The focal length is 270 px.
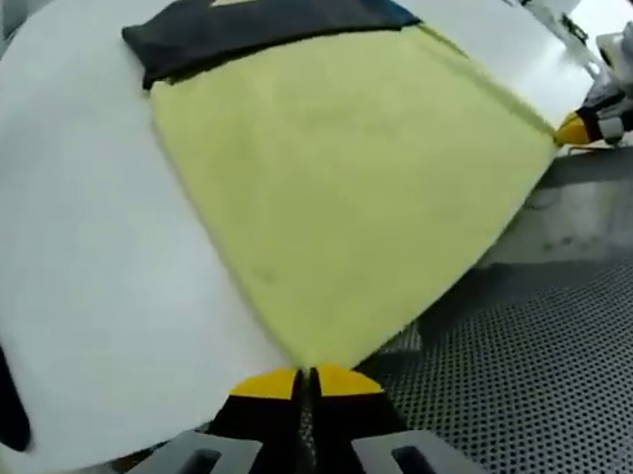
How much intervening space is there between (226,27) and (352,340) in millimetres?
288

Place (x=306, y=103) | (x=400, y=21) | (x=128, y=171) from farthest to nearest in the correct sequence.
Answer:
1. (x=400, y=21)
2. (x=306, y=103)
3. (x=128, y=171)

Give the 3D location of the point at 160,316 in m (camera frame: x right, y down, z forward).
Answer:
(-0.085, 0.043, 0.128)

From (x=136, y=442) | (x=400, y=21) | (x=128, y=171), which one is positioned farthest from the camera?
(x=400, y=21)

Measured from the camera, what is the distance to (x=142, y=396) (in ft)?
0.365

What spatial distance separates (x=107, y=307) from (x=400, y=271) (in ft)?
0.578

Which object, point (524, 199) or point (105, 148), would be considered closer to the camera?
point (105, 148)

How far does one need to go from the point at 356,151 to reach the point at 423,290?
0.100 meters

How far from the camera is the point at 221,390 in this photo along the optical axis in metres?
0.122

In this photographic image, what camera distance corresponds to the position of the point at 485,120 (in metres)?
0.221

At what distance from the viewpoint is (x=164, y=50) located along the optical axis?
180 millimetres

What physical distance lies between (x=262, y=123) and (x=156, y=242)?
0.104 m

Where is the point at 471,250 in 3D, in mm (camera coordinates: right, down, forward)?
(109, 9, 171)

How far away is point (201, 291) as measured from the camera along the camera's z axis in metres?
0.136

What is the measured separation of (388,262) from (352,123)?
0.335 feet

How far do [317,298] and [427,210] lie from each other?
0.309ft

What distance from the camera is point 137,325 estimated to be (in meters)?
0.123

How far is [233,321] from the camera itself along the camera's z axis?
134 millimetres

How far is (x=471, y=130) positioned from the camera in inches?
8.28

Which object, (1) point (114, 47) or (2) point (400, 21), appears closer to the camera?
(1) point (114, 47)

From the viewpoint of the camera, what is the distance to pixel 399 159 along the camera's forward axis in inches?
7.17

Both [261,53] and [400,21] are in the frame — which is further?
[400,21]

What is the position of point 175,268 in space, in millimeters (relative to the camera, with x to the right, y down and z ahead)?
(-78, 17, 137)
